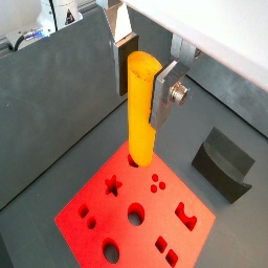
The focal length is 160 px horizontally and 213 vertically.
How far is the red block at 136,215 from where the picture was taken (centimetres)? About 36.9 centimetres from the camera.
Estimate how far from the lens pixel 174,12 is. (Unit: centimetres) Depth: 7.3 centimetres.
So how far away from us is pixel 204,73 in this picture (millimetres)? It's about 569 millimetres away.
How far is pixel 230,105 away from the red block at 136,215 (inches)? ~16.6 inches
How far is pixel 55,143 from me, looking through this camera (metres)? It's about 0.414 metres away.
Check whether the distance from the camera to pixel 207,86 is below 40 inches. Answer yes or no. yes
